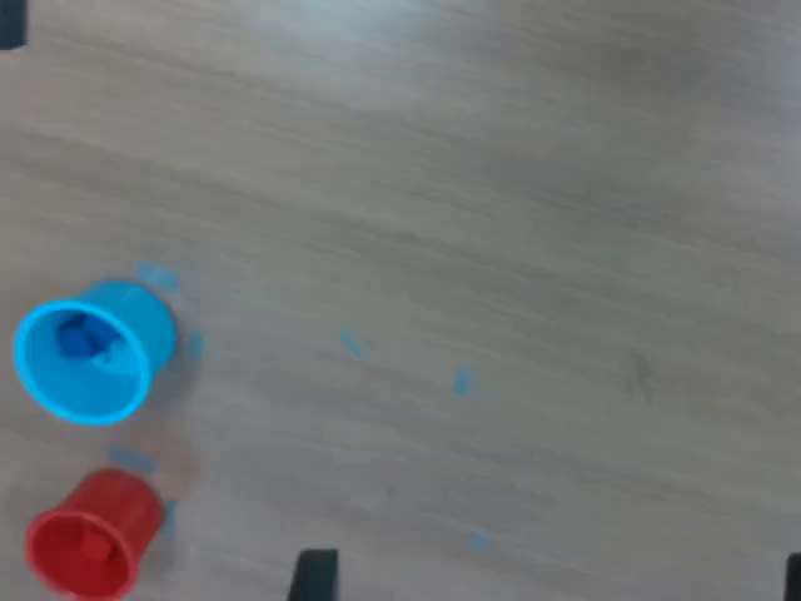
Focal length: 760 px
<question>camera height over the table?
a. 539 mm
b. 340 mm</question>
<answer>a.</answer>
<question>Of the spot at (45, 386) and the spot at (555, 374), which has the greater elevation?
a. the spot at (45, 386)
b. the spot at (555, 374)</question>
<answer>a.</answer>
